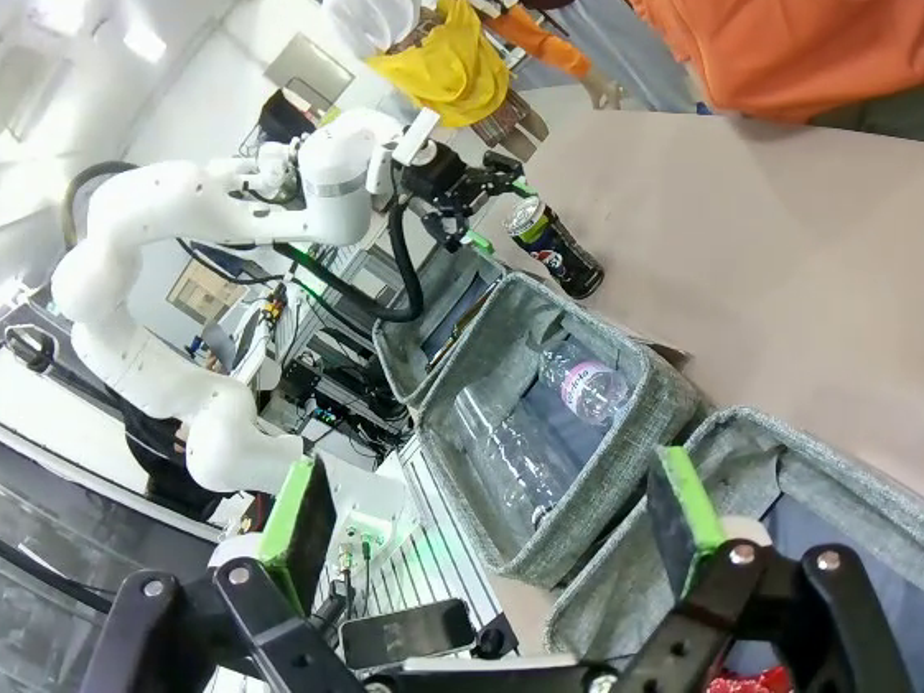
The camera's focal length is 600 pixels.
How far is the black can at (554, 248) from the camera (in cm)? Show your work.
Physical span: about 4.9 cm
Opposite edges: (541, 262), (570, 233)
Apparent span = sqrt((570 - 541)^2 + (262 - 233)^2) = 41 px
Distance = focal length * physical span / apparent span = 600 * 4.9 / 41 = 71.7 cm
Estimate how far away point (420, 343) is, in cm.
99.0
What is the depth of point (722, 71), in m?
0.551
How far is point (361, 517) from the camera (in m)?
0.993
